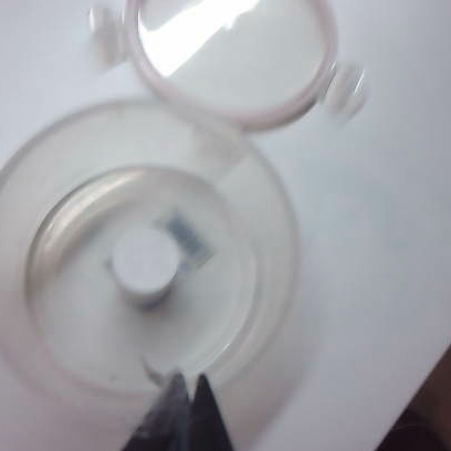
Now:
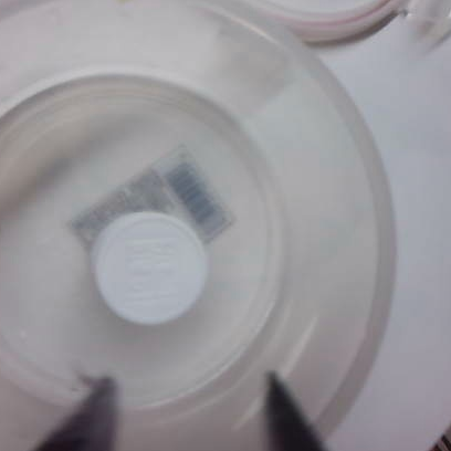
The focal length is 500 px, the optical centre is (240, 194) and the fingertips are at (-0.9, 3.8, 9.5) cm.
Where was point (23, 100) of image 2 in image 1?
[73, 187]
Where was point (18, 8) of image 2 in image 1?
[62, 129]
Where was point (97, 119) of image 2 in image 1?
[120, 194]
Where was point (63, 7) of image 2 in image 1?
[86, 124]
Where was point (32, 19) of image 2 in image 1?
[71, 134]
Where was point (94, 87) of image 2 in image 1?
[116, 174]
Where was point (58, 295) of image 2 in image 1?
[98, 311]
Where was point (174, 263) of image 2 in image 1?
[162, 255]
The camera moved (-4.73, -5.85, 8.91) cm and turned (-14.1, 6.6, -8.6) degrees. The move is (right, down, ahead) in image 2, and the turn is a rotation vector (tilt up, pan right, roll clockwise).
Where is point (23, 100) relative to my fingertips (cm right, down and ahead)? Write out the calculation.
Same point in image 1: (73, 187)
Lens distortion: small
Corrected for the turn = (73, 187) rotated by (14.1, -6.6, 8.6) degrees = (10, 25)
Disparity in y = 25 − 100 = -75 px
Pixels from centre = 25 − 194 = -169 px
Depth = (focal length × move down − pixels from centre × move ahead) / disparity = (500 × (-5.85) − (-169) × 8.91) / (-75) = (-2925 − (-1505.79)) / (-75) = -1419.21 / (-75) = 18.9 cm
Right of the camera = (x − centre x) × depth / focal length = (23 − 240) × 18.9 / 500 = -8.2 cm
Down from the camera = (y − centre y) × depth / focal length = (100 − 194) × 18.9 / 500 = -3.6 cm
Offset = (right, down, depth) − fingertips = (-8.2, -3.6, 18.9) − (-0.9, 3.8, 9.5) = (-7.3, -7.4, 9.4) cm
Between the fingers? no
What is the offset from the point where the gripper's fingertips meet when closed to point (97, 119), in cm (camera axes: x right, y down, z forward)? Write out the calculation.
Same point in image 1: (120, 194)
Lens distortion: small
Corrected for the turn = (120, 194) rotated by (14.1, -6.6, 8.6) degrees = (63, 42)
Disparity in y = 42 − 119 = -77 px
Pixels from centre = 42 − 194 = -152 px
Depth = (focal length × move down − pixels from centre × move ahead) / disparity = (500 × (-5.85) − (-152) × 8.91) / (-77) = (-2925 − (-1354.32)) / (-77) = -1570.68 / (-77) = 20.4 cm
Right of the camera = (x − centre x) × depth / focal length = (97 − 240) × 20.4 / 500 = -5.8 cm
Down from the camera = (y − centre y) × depth / focal length = (119 − 194) × 20.4 / 500 = -3.1 cm
Offset = (right, down, depth) − fingertips = (-5.8, -3.1, 20.4) − (-0.9, 3.8, 9.5) = (-4.9, -6.9, 10.9) cm
Between the fingers? no
